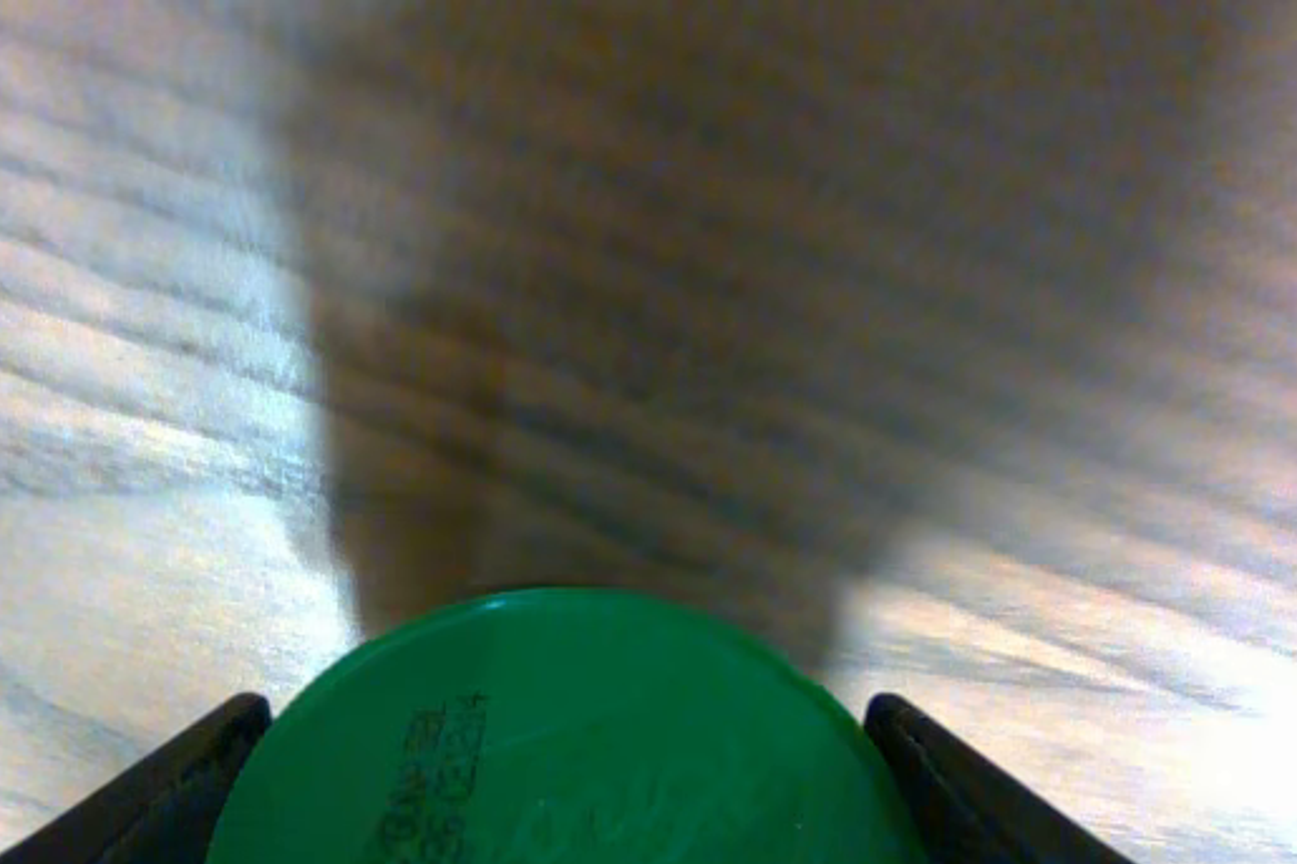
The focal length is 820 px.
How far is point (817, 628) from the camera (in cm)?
11.2
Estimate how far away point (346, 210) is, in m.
0.088
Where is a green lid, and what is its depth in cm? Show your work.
Pixel: (560, 751)
Edges: (258, 748), (870, 748)
Size in the image = 870 - 258 = 612 px
Physical size ≈ 6.1 cm
Depth = focal length · physical size / size in the image = 820 · 6.1 / 612 = 8.2 cm
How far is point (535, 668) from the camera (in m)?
0.084
